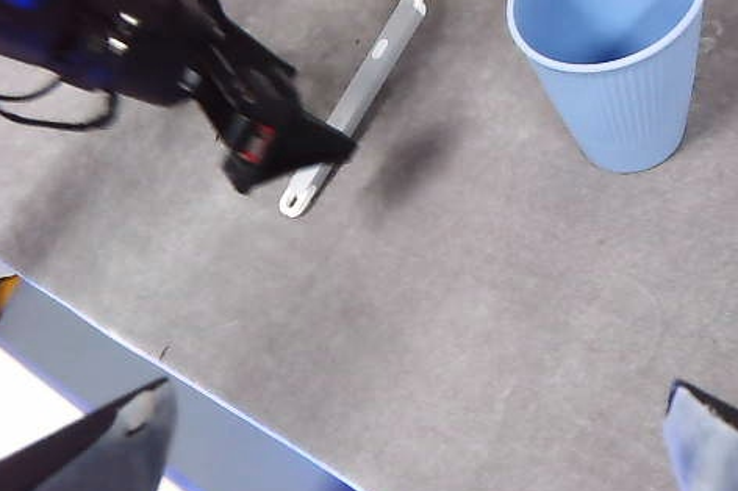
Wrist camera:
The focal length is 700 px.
Can you see if the cup near (x=605, y=5) is left of the fingertips? (Y/N)
Answer:
N
If we only count the gripper's forward direction, how far is the cup near (x=605, y=5) from the fingertips? Tell me briefly.
Answer:
Approx. 25.6 centimetres.
Do the fingers need to come up or go down in the wrist cam's view to aim at the cup near (x=605, y=5)? Answer in a sentence.
Answer:
Camera frame says up.
